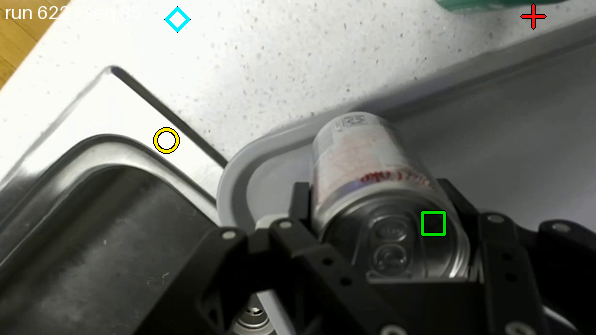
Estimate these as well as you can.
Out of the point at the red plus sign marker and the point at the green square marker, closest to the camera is the point at the green square marker.
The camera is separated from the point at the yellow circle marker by 27.2 cm.
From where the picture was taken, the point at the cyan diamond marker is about 24.2 cm away.
